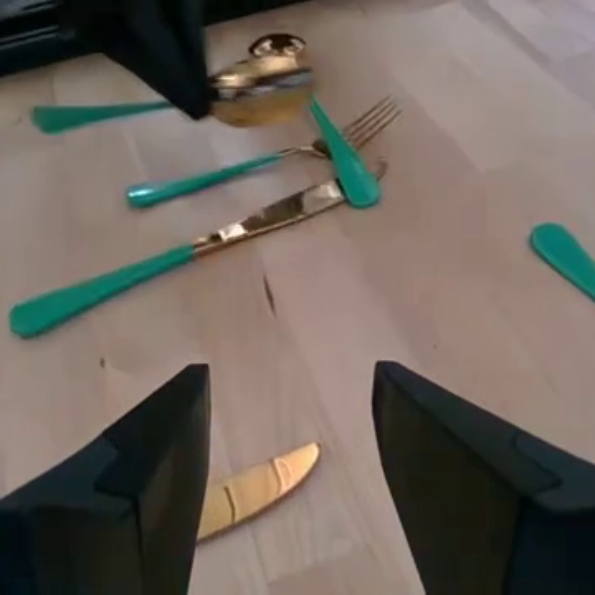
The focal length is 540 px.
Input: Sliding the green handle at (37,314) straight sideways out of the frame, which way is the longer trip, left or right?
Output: right
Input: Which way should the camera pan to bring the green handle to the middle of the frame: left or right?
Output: left
